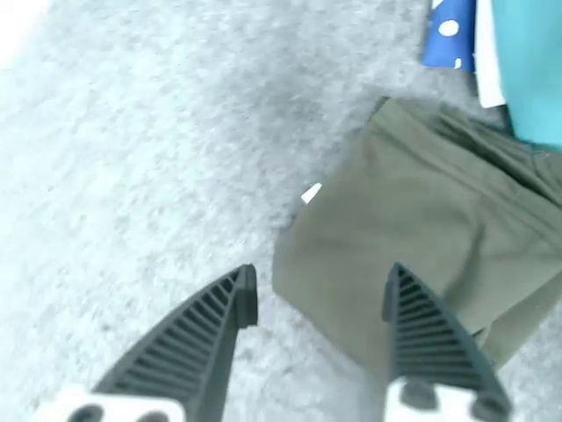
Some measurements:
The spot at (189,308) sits 10.8 centimeters from the camera.
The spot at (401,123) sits 28.2 centimeters from the camera.
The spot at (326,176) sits 29.0 centimeters from the camera.
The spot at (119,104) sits 32.5 centimeters from the camera.
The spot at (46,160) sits 33.5 centimeters from the camera.
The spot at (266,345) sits 29.0 centimeters from the camera.
